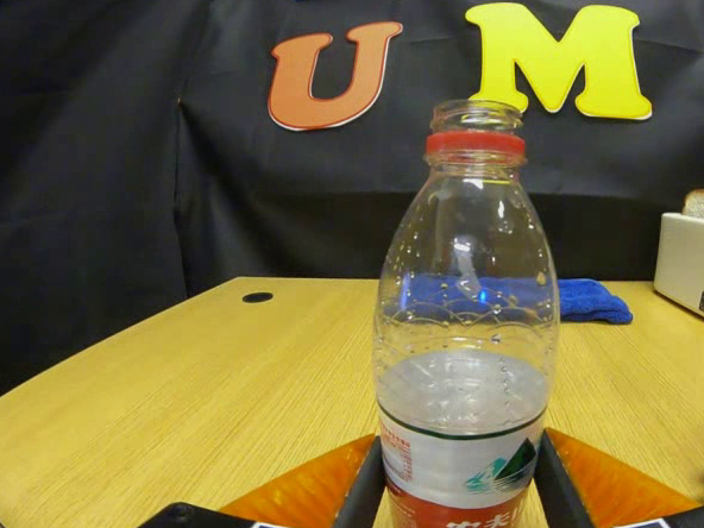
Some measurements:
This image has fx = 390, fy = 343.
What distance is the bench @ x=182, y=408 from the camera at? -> 28.4cm.
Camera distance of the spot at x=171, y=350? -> 41.3cm.
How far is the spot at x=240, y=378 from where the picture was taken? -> 34.1cm.
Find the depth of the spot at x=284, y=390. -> 31.6cm.
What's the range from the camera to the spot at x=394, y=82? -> 62.5cm.
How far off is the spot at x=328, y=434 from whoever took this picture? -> 24.6cm.
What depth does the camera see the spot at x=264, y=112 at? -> 73.6cm.
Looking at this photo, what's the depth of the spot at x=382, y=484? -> 11.5cm.
